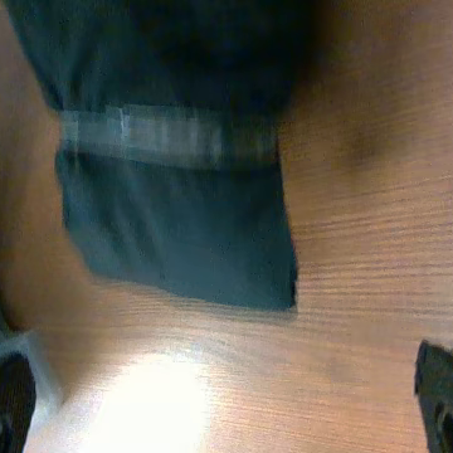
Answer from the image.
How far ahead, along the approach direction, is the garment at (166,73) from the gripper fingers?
~0.079 meters.

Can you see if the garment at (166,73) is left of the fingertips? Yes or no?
Yes.

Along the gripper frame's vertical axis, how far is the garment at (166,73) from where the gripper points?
0.060 meters up.

